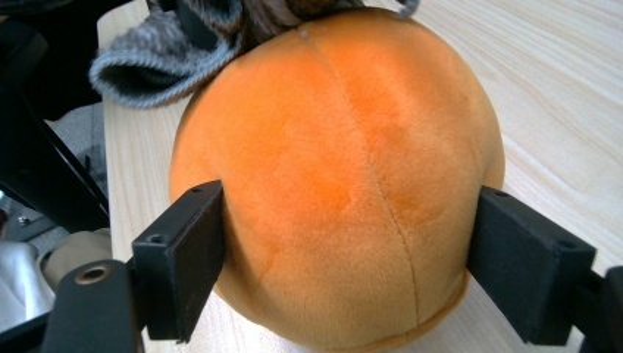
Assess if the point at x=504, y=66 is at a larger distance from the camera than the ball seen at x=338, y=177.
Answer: yes
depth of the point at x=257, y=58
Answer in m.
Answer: The depth is 0.087 m.
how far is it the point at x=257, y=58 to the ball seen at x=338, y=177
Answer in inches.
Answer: Close to 1.6 in.
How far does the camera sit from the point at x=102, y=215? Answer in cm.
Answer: Roughly 46.4 cm from the viewpoint.
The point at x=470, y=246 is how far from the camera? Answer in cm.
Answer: Somewhere near 8.7 cm.
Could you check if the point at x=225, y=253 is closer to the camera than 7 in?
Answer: yes
